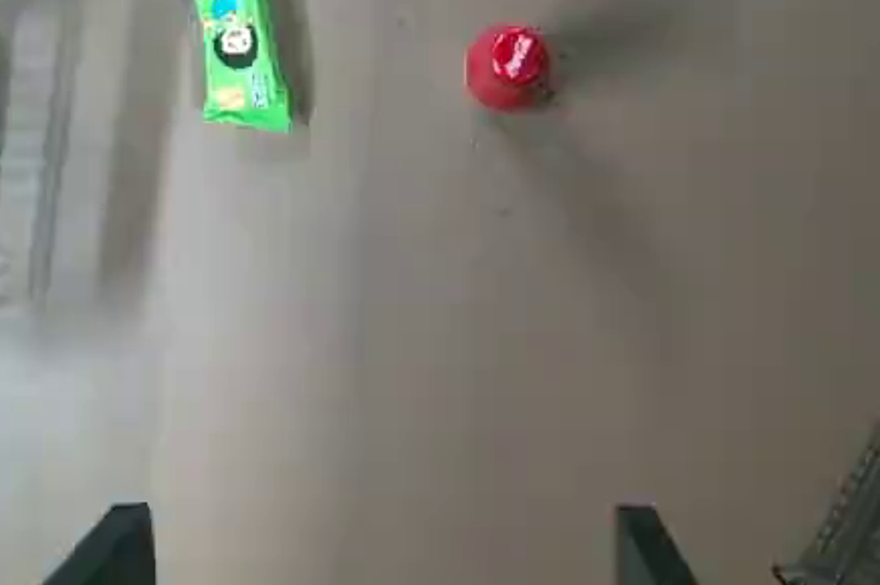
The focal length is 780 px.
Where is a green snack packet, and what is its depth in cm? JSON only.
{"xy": [249, 93], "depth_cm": 53.5}
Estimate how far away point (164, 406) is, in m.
0.600
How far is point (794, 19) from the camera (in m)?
0.545
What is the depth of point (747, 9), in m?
0.546
